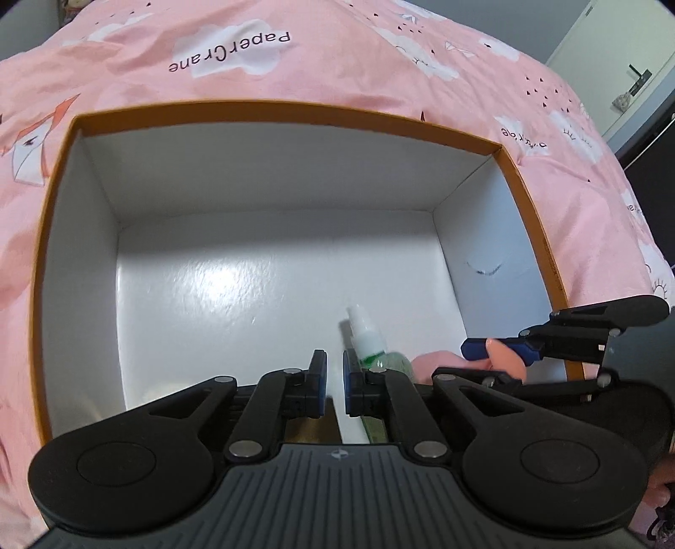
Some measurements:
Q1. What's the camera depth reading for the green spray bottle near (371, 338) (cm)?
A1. 20.8 centimetres.

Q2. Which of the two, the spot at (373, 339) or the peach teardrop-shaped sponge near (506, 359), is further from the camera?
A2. The spot at (373, 339).

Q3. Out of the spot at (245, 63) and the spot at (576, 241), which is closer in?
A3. The spot at (576, 241).

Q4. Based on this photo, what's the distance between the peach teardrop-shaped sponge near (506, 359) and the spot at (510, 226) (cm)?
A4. 11.6 centimetres.

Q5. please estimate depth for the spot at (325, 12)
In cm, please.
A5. 33.9 centimetres.

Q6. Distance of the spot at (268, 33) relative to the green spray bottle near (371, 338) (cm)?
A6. 40.4 centimetres.

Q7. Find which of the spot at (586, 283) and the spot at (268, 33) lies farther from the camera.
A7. The spot at (268, 33).

